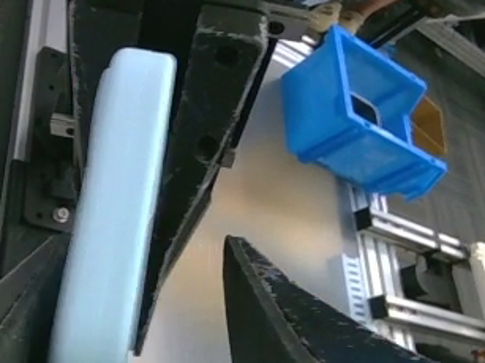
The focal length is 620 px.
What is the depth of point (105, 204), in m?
0.107
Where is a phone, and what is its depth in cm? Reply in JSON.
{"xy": [111, 232], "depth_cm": 10.5}
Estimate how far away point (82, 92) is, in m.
0.211
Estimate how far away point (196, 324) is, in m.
0.629
